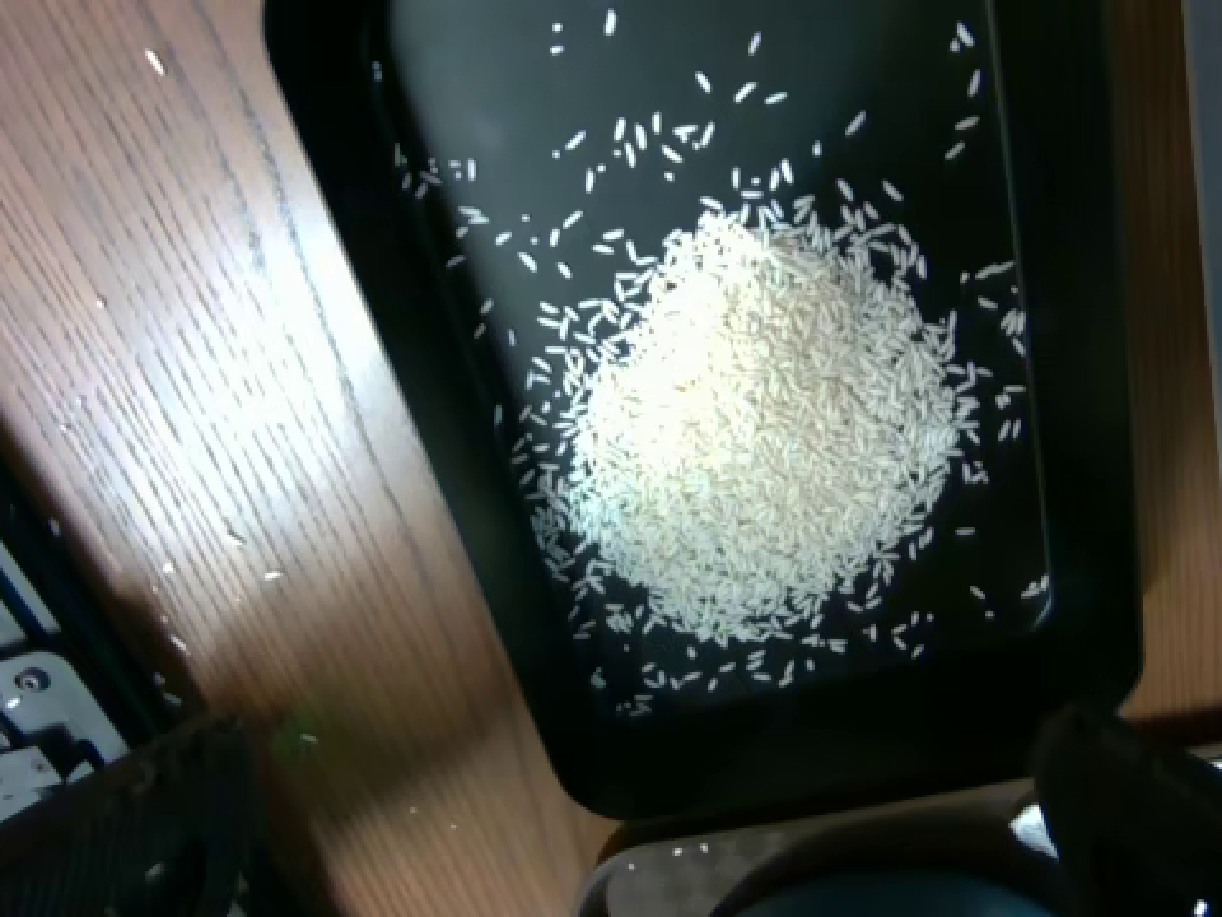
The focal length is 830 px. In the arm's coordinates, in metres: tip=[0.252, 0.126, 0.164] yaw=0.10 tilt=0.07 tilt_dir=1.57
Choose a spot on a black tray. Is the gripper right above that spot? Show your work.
Black tray: at (897, 724)
Where the gripper would land: (633, 360)
Error right in the picture ≈ 0.096 m
Error up in the picture ≈ -0.131 m
Picture right, in the arm's axes = (cos(yaw), sin(yaw)) = (cos(0.10), sin(0.10)) = (0.995, 0.100)
Picture up, in the arm's axes = (-sin(yaw), cos(yaw)) = (-0.100, 0.995)
Move = error right * picture right + error up * picture up = 0.096 * (0.995, 0.100) + (-0.131) * (-0.100, 0.995) = (0.109, -0.121) m
New position = tip + move = (0.252, 0.126) + (0.109, -0.121) = (0.361, 0.005) m
Distance to move = sqrt(0.109^2 + (-0.121)^2) = 0.163 m
Lined up (within 0.02 m)? 0.163 >= 0.02, so no
